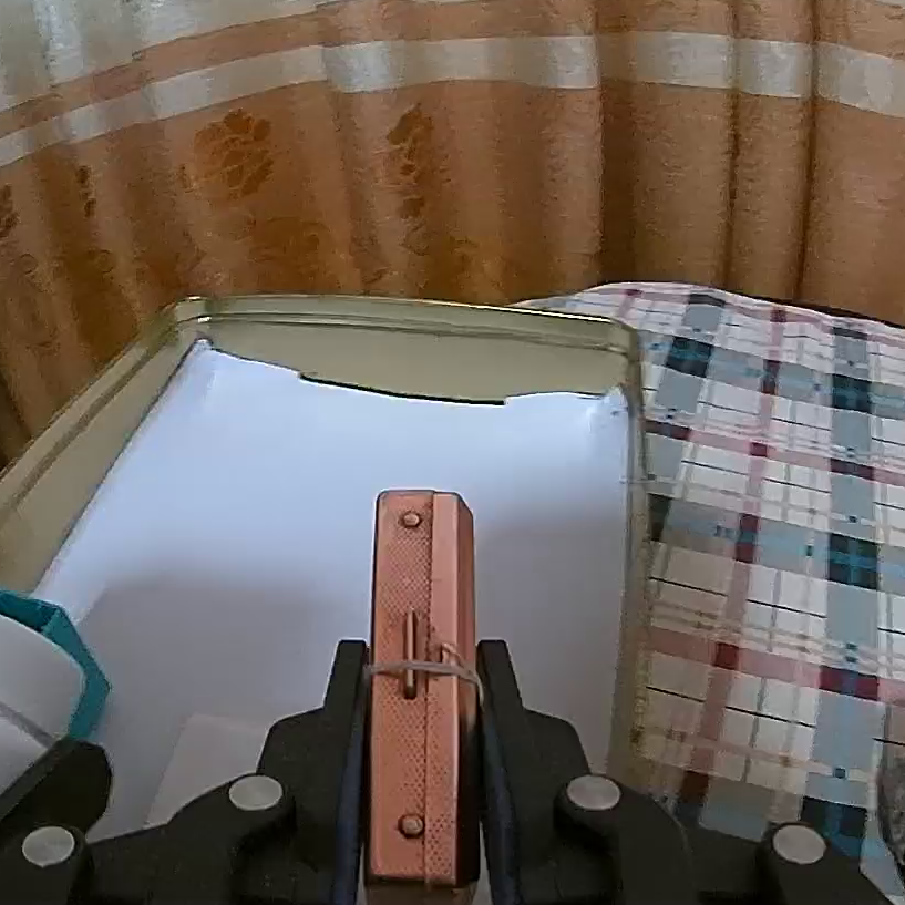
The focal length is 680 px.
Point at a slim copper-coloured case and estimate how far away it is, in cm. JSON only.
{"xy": [421, 849], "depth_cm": 8.7}
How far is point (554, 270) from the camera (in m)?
0.449
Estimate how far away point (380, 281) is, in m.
0.488
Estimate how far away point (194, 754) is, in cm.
14.5
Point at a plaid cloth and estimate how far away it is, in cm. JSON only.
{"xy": [852, 484], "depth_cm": 23.3}
